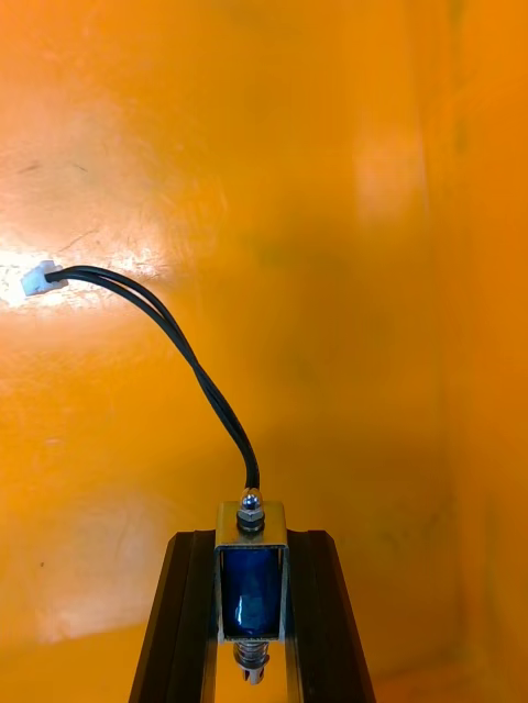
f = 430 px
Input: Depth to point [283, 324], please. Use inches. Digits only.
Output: 5.4
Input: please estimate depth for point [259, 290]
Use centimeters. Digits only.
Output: 13.5
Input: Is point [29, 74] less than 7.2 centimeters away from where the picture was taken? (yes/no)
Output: no
